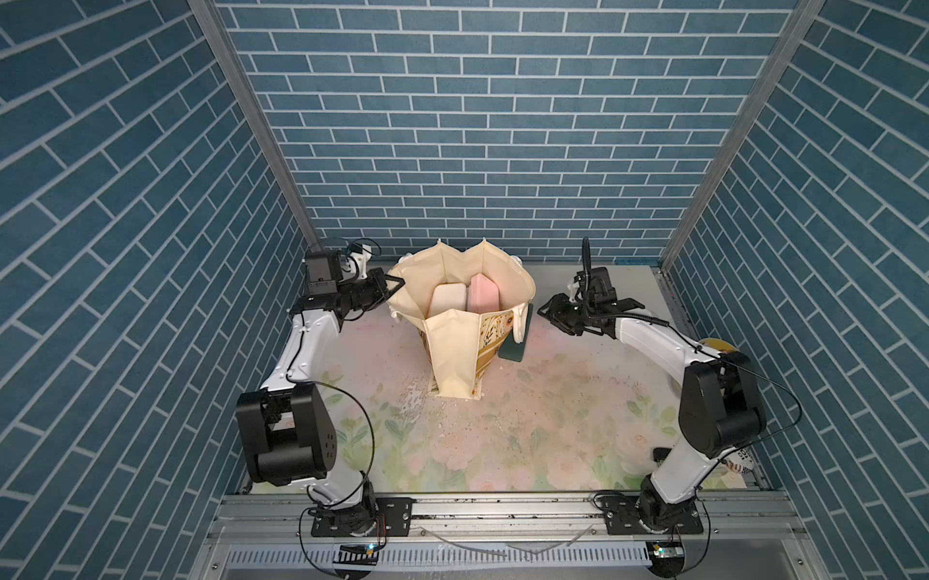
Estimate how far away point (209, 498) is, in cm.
73.6
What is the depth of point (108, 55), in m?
0.535
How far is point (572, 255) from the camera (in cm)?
125.3
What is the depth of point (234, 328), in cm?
81.2
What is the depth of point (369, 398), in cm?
92.7
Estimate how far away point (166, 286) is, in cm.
63.4
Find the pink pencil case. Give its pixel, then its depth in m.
(483, 293), 0.929 m
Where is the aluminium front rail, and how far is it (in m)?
(241, 534), 0.743 m
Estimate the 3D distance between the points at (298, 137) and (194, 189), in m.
0.315
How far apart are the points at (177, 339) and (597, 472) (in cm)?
90.1
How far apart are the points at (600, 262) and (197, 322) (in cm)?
114.9
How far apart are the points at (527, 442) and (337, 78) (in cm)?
96.5
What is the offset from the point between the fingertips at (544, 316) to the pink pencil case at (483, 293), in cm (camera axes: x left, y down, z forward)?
15.8, -6.1, -0.3
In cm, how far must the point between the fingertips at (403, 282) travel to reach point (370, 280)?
10.5
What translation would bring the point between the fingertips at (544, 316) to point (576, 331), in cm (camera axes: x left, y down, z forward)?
-6.5, 3.2, -7.9
